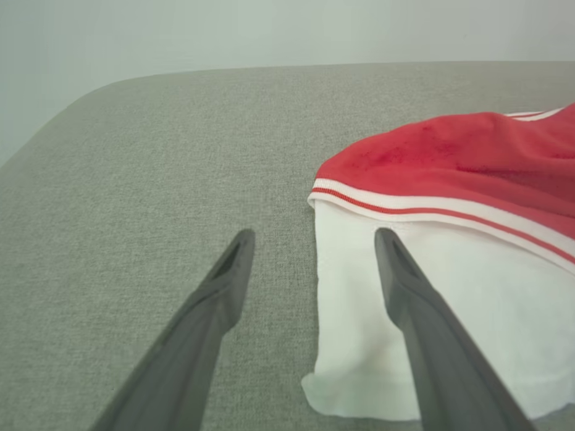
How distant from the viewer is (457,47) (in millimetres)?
516

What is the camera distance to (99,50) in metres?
0.533

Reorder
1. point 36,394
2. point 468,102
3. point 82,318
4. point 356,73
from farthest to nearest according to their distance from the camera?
1. point 356,73
2. point 468,102
3. point 82,318
4. point 36,394

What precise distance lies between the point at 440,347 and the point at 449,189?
11.9 centimetres

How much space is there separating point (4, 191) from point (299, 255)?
0.829ft

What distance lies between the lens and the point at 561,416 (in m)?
0.103

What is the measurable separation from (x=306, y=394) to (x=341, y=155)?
12.9 cm

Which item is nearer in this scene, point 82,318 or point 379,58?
point 82,318

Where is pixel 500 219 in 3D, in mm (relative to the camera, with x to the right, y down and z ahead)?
(107, 2, 140)

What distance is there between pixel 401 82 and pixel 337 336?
27.7 cm

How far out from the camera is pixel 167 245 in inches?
7.05

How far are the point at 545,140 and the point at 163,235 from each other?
0.731 ft

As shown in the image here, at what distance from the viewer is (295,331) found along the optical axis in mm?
139

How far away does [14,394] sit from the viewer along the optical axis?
0.133 m

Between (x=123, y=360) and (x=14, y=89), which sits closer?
(x=123, y=360)

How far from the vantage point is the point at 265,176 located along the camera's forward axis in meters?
0.210

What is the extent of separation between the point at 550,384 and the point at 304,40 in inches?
22.06

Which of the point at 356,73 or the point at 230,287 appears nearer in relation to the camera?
the point at 230,287

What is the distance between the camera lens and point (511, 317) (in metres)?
0.112

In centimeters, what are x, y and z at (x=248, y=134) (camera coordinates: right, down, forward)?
(-3.1, -6.6, 25.0)

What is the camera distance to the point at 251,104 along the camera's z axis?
0.292 meters

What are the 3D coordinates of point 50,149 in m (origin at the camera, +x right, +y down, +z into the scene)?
(-0.218, -0.061, 0.289)

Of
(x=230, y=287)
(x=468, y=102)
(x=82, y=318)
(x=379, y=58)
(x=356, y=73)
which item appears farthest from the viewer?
(x=379, y=58)
